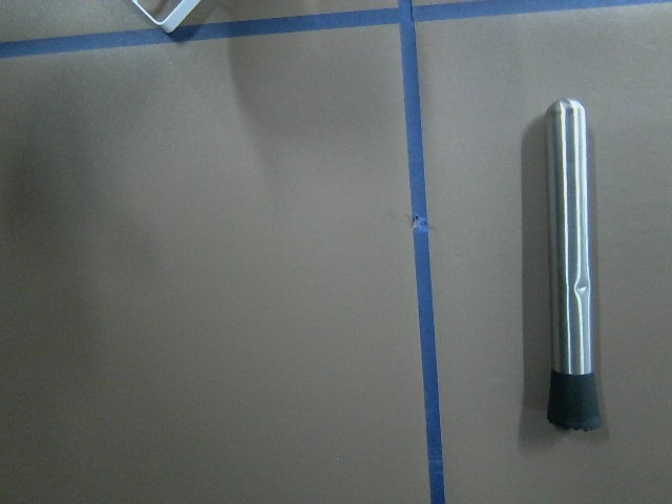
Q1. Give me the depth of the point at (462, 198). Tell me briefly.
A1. 33 cm or so.

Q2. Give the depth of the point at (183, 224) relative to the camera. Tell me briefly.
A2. The camera is 33 cm from the point at (183, 224).

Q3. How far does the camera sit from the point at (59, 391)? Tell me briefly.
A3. About 34 cm.

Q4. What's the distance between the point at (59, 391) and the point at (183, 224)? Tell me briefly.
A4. It's about 15 cm.

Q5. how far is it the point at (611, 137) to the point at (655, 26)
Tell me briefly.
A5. It comes to 8 cm.

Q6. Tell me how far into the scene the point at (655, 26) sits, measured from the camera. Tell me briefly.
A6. 32 cm, roughly.

